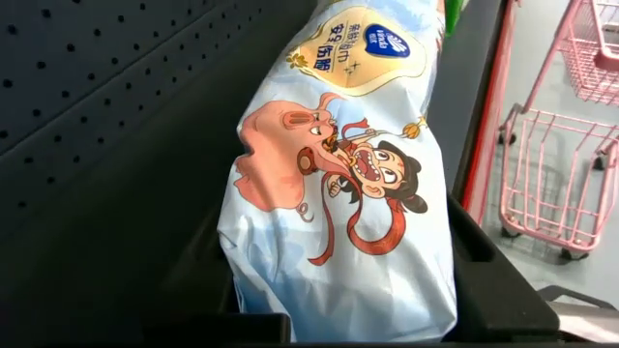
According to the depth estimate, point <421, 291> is 9.1 cm from the camera.
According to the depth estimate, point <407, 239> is 9.1 cm from the camera.
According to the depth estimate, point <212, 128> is 32.6 cm from the camera.
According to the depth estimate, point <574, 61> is 90.7 cm from the camera.
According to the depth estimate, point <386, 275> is 9.0 cm from the camera.
